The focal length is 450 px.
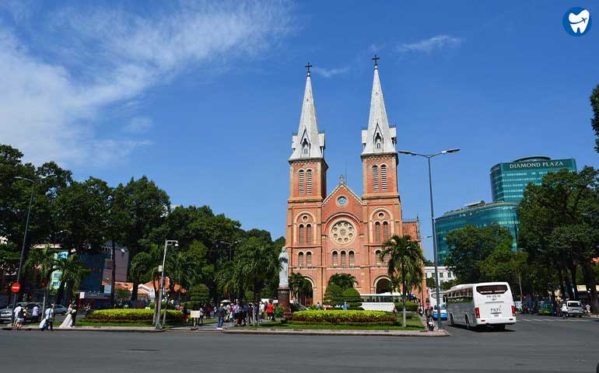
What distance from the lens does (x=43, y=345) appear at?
1591 centimetres

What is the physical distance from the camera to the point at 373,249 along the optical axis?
210 ft

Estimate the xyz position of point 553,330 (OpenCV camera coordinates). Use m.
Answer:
(14.04, 7.98, 24.81)

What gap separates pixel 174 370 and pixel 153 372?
0.54 metres

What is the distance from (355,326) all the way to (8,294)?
40743mm

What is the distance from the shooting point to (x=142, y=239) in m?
57.9

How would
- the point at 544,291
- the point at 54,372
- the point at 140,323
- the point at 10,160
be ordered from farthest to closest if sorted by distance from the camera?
the point at 544,291
the point at 10,160
the point at 140,323
the point at 54,372

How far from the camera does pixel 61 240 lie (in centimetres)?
5081

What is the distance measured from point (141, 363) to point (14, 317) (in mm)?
22992

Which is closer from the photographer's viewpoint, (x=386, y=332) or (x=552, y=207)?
(x=386, y=332)

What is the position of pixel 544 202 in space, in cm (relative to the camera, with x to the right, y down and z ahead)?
(2627, 171, 4803)

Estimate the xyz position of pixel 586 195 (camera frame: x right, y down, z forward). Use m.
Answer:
(29.88, 0.93, 46.78)

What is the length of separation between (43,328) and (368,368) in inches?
884

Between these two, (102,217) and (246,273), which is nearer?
(246,273)

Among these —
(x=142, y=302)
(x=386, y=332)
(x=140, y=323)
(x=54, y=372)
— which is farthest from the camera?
(x=142, y=302)

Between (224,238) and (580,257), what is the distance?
4601 centimetres

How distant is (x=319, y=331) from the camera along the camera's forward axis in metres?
23.7

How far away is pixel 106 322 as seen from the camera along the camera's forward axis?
28.5m

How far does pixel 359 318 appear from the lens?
85.8 feet

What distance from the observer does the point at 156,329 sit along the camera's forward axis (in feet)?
84.4

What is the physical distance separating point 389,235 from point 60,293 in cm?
4182

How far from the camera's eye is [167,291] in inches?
1532

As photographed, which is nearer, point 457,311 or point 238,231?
point 457,311
